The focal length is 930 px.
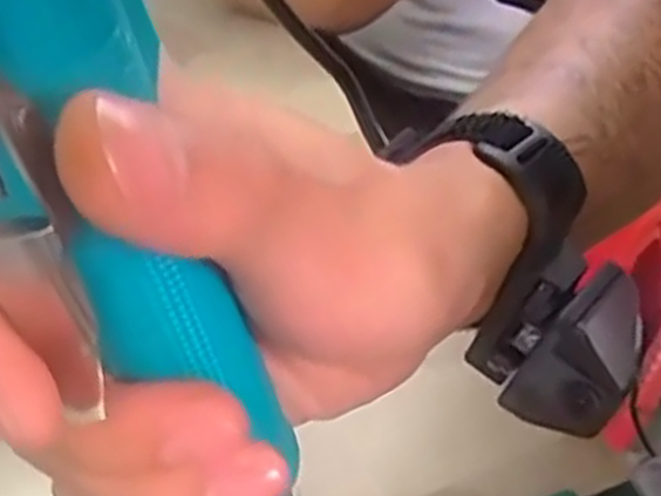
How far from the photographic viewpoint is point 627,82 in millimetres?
325

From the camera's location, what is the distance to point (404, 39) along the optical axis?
2.454ft

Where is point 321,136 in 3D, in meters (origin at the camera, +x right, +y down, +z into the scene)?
(-0.002, -0.023, 0.199)

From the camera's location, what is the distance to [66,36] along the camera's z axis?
0.436 ft

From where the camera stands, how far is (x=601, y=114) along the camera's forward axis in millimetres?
310

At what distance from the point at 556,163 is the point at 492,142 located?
0.82 inches

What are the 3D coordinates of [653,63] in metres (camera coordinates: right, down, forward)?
(0.114, -0.065, 0.335)

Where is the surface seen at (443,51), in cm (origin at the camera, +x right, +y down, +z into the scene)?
(8.9, -15.5, 74.7)

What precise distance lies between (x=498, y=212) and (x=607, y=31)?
128 mm

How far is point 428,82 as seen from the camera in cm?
76.7

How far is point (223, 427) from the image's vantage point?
0.553 feet

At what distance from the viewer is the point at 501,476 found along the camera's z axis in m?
0.351

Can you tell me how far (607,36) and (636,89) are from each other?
2.2cm

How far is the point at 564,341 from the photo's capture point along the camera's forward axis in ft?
0.821

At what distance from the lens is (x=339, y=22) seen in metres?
0.595
